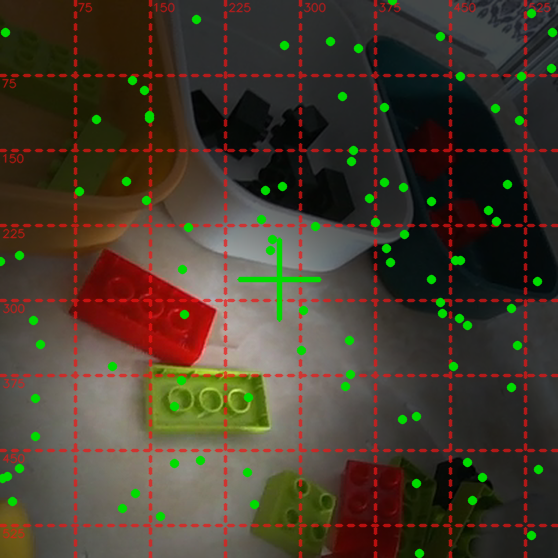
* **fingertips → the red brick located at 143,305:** 7.6 inches.
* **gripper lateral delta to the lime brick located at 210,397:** 1.8 inches to the left.
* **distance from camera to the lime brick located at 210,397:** 10.8 inches.
